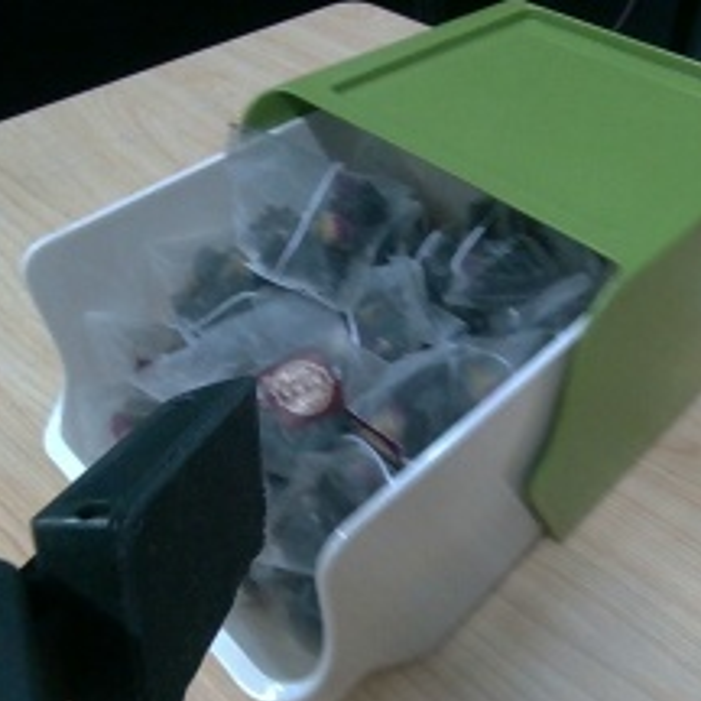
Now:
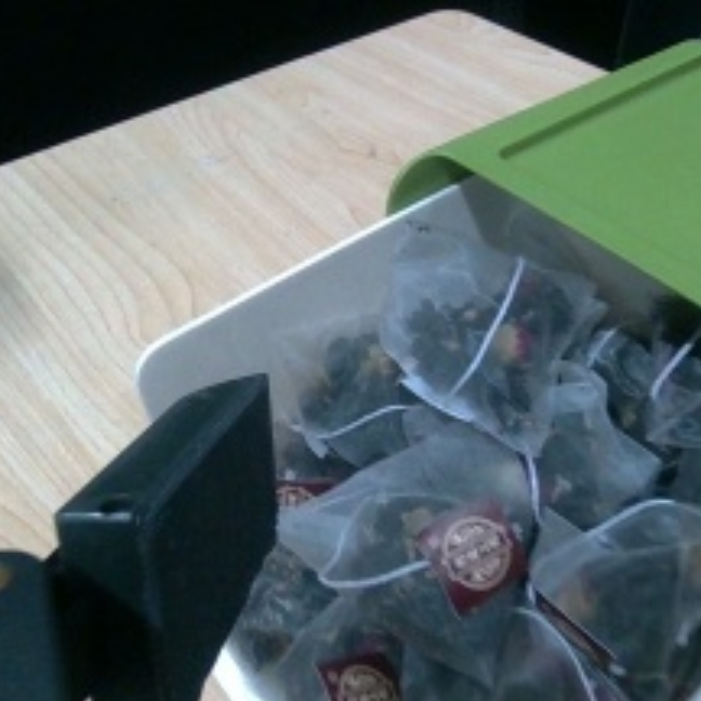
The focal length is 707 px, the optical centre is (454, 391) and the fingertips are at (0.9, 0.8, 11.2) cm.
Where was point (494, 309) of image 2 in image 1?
[316, 201]
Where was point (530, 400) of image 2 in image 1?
[348, 272]
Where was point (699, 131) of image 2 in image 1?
[508, 70]
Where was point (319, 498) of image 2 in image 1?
[172, 355]
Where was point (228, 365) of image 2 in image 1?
[106, 267]
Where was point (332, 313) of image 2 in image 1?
[199, 227]
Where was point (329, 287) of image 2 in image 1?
[193, 205]
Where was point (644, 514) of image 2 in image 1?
[438, 351]
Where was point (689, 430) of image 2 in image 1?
[478, 289]
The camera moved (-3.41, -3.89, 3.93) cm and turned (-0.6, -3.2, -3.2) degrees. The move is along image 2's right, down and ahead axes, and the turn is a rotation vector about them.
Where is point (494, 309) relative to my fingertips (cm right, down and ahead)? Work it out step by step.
In image 1: (316, 201)
Lens distortion: small
Without the rotation = (316, 201) rotated by (0.6, 3.2, 3.2) degrees = (367, 188)
Parallax in x = 367 - 494 = -127 px
Pixels from centre = 367 - 454 = -87 px
Depth = (focal length × move right - pixels from centre × move ahead) / parallax = (707 × (-3.41) - (-87) × 3.93) / (-127) = (-2410.87 - (-341.91)) / (-127) = -2068.96 / (-127) = 16.3 cm
Right of the camera = (x - centre x) × depth / focal length = (494 - 454) × 16.3 / 707 = 0.9 cm
Down from the camera = (y - centre y) × depth / focal length = (309 - 391) × 16.3 / 707 = -1.9 cm
From the fingertips = (right, down, depth) - fingertips = (0.9, -1.9, 16.3) - (0.9, 0.8, 11.2) = (0.0, -2.7, 5.1) cm
Is that point where the fingertips would close? no
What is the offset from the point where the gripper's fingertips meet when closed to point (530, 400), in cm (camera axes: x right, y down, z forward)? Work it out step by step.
In image 1: (348, 272)
Lens distortion: small
Without the rotation = (348, 272) rotated by (0.6, 3.2, 3.2) degrees = (395, 261)
Parallax in y = 261 - 400 = -139 px
Pixels from centre = 261 - 391 = -130 px
Depth = (focal length × move down - pixels from centre × move ahead) / parallax = (707 × (-3.89) - (-130) × 3.93) / (-139) = (-2750.23 - (-510.9)) / (-139) = -2239.33 / (-139) = 16.1 cm
Right of the camera = (x - centre x) × depth / focal length = (530 - 454) × 16.1 / 707 = 1.7 cm
Down from the camera = (y - centre y) × depth / focal length = (400 - 391) × 16.1 / 707 = 0.2 cm
From the fingertips = (right, down, depth) - fingertips = (1.7, 0.2, 16.1) - (0.9, 0.8, 11.2) = (0.8, -0.6, 4.9) cm
Is that point where the fingertips would close? no
